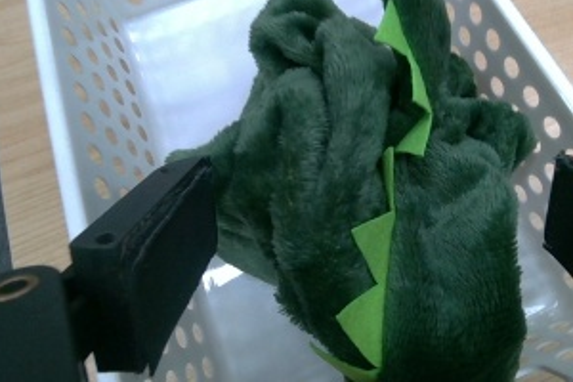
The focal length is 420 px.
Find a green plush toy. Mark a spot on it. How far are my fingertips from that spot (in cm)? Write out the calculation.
Where the fingertips would meet: pixel (373, 180), depth ≈ 11.4 cm
Green plush toy: pixel (367, 157), depth ≈ 10.9 cm
Forward = object depth − fingertip depth = 10.9 − 11.4 = -0.5 cm
Right of the fingertips ≈ -0.2 cm
Down from the fingertips ≈ -0.6 cm
Straight-line distance = √(forward² + right² + down²) = √((-0.5)² + (-0.2)² + (-0.6)²) = 0.8 cm
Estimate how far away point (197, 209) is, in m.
0.088
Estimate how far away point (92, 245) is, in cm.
6.2
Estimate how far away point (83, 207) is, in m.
0.132
